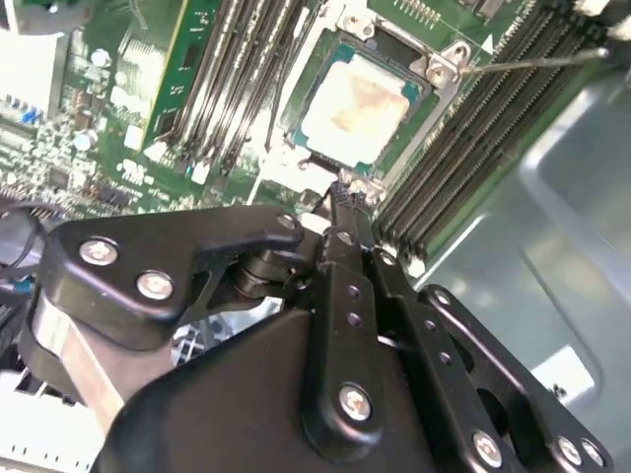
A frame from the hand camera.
(1) Please report the distance between the lens and point <214, 435>. Give it in mm. Return JSON.
Solution: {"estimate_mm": 54}
(2) camera to point <253, 158> distance pls
Give it in mm. Return JSON.
Solution: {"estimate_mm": 213}
(3) Report the point-to-point distance between point <468, 285> and point <534, 336>. Give it in mm. Return JSON.
Solution: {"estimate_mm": 53}
(4) How far off is point <463, 91> from point <253, 158>? Give it in mm. Return JSON.
Solution: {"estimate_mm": 112}
(5) Farther one, point <468, 285> or point <517, 20>? Return JSON.
Solution: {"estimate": "point <468, 285>"}
(6) How far do you reckon point <214, 435> is from point <132, 41>? Give it in mm. Return JSON.
Solution: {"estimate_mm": 187}
